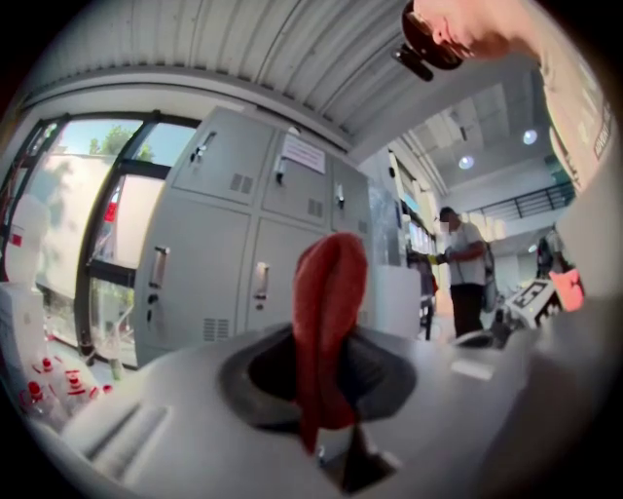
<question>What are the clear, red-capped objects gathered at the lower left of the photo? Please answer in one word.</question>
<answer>Bottles</answer>
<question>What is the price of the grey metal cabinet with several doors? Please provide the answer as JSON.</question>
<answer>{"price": null, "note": "The price cannot be determined from the photo."}</answer>
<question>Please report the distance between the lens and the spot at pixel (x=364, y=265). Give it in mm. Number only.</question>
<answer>85</answer>
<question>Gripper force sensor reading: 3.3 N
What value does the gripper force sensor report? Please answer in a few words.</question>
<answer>It reports 3.3 N.</answer>
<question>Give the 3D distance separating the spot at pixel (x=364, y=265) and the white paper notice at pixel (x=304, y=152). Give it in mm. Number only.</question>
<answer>689</answer>
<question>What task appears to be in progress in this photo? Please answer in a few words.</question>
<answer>Handling a red cloth-like item</answer>
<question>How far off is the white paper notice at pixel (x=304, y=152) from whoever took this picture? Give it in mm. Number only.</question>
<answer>599</answer>
